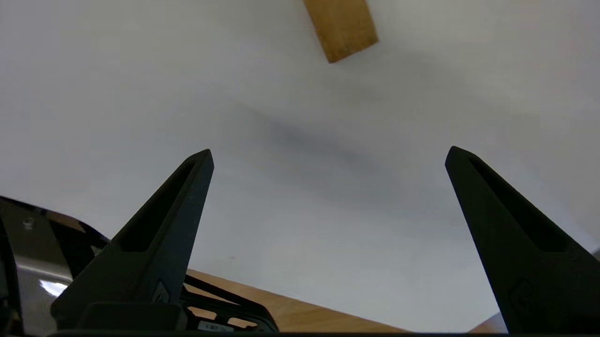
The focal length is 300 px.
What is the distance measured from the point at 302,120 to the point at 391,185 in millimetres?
101

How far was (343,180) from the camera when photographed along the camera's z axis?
0.268m

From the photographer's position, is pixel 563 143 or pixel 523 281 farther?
pixel 563 143

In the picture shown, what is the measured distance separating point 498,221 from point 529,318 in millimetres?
26

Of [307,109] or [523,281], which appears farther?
[307,109]

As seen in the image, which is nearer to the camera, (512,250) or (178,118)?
(512,250)

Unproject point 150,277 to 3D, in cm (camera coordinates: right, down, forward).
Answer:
(-3.7, 2.6, 7.3)

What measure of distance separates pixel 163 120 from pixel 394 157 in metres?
0.191

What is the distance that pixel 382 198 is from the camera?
0.915 feet

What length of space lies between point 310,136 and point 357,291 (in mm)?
201

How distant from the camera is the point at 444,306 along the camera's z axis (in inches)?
14.22

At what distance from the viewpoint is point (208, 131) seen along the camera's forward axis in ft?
0.794

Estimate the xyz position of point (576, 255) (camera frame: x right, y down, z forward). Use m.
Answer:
(0.069, 0.021, 0.075)

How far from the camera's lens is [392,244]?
30.8 centimetres

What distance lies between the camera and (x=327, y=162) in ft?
0.851

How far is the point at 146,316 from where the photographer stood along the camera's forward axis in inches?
2.38

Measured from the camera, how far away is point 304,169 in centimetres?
26.2
